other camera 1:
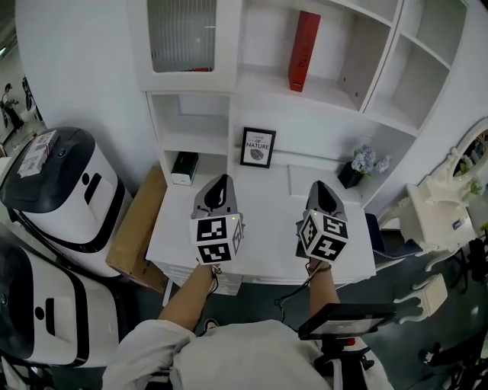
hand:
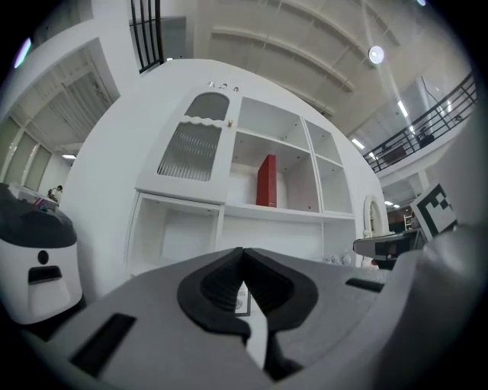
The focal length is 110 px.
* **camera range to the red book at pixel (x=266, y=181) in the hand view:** 18.9 inches
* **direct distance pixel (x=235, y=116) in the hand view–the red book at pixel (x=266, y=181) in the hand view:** 12.5 inches
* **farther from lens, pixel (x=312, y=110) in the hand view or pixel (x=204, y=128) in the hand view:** pixel (x=312, y=110) in the hand view
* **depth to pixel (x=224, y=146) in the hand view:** 15.4 inches
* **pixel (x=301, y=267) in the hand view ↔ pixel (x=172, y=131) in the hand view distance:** 20.4 inches
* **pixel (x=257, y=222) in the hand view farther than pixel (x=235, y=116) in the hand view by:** 5.7 inches
